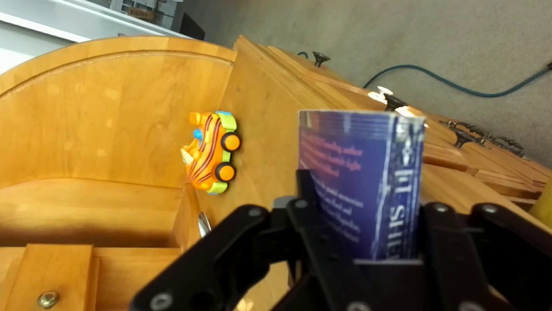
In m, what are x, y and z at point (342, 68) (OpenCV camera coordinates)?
(0.299, -0.413, 1.489)

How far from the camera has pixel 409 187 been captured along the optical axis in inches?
4.32

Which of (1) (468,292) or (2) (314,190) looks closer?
(1) (468,292)

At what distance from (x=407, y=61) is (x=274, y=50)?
82.1 centimetres

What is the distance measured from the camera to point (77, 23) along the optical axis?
1987mm

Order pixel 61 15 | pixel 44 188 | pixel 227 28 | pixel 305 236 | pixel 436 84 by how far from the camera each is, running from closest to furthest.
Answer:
pixel 305 236 → pixel 44 188 → pixel 436 84 → pixel 61 15 → pixel 227 28

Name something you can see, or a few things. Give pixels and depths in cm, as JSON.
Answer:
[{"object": "orange toy car", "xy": [211, 151], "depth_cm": 44.3}]

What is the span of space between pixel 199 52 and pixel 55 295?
0.382 metres

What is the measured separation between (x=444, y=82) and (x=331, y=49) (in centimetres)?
70.0

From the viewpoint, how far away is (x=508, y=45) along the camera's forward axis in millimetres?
869

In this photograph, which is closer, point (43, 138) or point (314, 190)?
point (314, 190)

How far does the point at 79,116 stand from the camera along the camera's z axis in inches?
19.04

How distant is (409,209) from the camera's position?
4.36 inches

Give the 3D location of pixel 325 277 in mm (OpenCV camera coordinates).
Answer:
(12, 30, 79)

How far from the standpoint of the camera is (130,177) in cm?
56.7

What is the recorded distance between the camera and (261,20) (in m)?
2.451

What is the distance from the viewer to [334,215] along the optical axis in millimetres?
130

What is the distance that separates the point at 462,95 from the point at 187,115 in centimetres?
83.2
